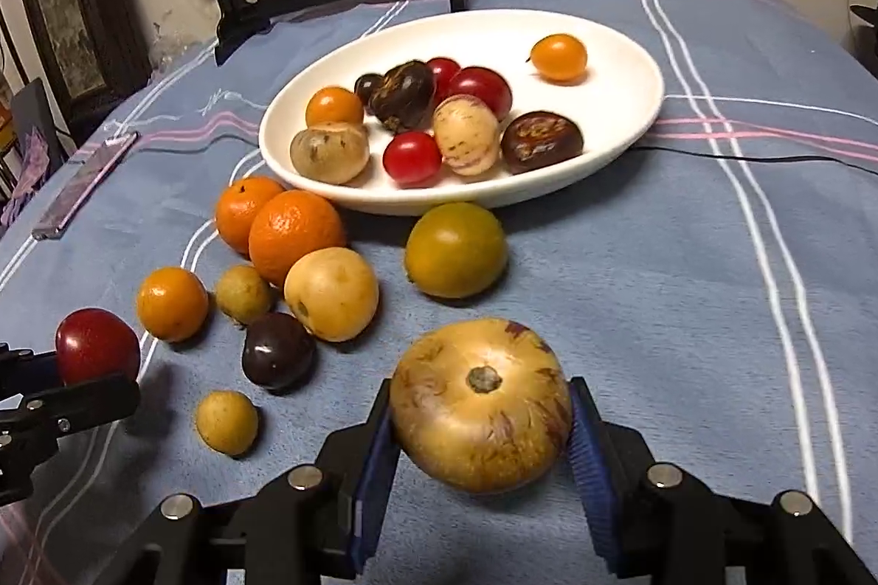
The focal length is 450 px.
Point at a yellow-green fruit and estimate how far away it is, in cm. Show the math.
Position in the image: (457, 251)
Edges: (405, 250), (507, 250)
Apparent size = 507 - 405 = 102 px
Real size ~ 4.0 cm
Depth = focal length * real size / apparent size = 450 * 4.0 / 102 = 17.6 cm
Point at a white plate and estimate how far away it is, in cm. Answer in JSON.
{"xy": [613, 105], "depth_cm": 25.9}
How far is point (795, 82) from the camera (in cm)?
27.2
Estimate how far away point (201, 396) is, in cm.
16.8
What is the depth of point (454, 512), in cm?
13.0
